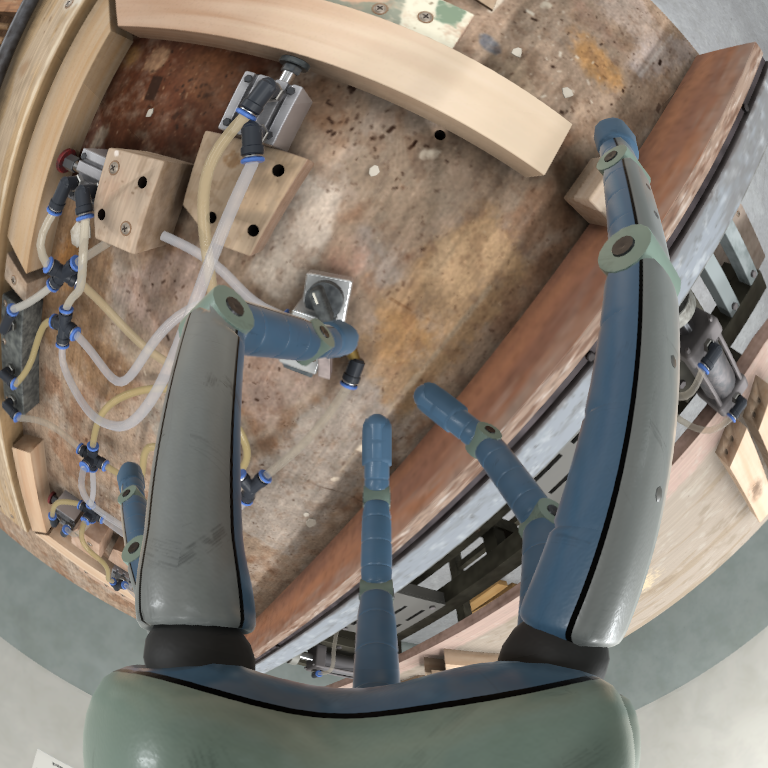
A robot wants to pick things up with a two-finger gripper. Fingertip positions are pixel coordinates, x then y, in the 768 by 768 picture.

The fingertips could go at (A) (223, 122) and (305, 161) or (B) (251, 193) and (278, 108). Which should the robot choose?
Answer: A

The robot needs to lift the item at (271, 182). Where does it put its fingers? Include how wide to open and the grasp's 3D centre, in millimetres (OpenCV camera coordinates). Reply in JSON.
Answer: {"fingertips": [[235, 99], [310, 145]], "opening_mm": 68, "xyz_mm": [-75, -176, 190]}

